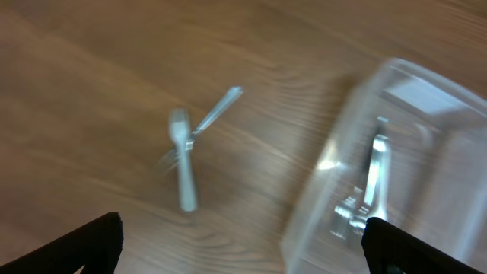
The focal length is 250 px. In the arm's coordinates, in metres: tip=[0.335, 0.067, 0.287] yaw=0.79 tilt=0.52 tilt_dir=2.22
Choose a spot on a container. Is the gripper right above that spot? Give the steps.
Container: at (434, 111)
Where the gripper would land: (228, 171)
Gap right in the picture ≈ 0.311 m
Gap up in the picture ≈ 0.095 m
Picture right, in the arm's axes = (cos(yaw), sin(yaw)) = (cos(0.79), sin(0.79)) = (0.704, 0.710)
Picture up, in the arm's axes = (-sin(yaw), cos(yaw)) = (-0.710, 0.704)
Move = gap right · picture right + gap up · picture up = 0.311 · (0.704, 0.710) + 0.095 · (-0.710, 0.704) = (0.151, 0.288) m
Target = tip + move = (0.335, 0.067) + (0.151, 0.288) = (0.486, 0.355) m
Length of the move = √(0.151² + 0.288²) = 0.325 m
Lined up (within 0.02 m)? 0.325 ≥ 0.02, so no
